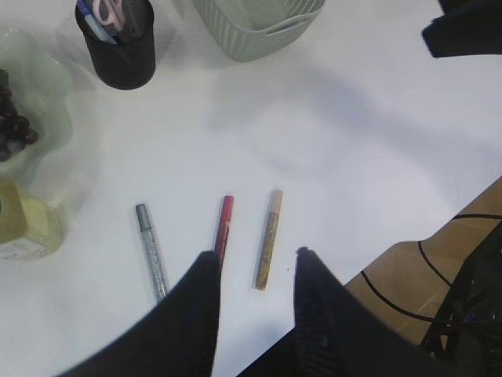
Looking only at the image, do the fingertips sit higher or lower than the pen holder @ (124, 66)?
lower
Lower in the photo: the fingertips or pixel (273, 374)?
pixel (273, 374)
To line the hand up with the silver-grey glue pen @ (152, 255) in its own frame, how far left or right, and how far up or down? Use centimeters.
12.2 centimeters left and 18.1 centimeters down
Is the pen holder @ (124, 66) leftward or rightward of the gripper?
left
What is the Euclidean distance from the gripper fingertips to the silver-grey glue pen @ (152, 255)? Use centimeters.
around 36.5 centimeters
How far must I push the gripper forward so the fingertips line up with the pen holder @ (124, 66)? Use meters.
around 0.381 meters
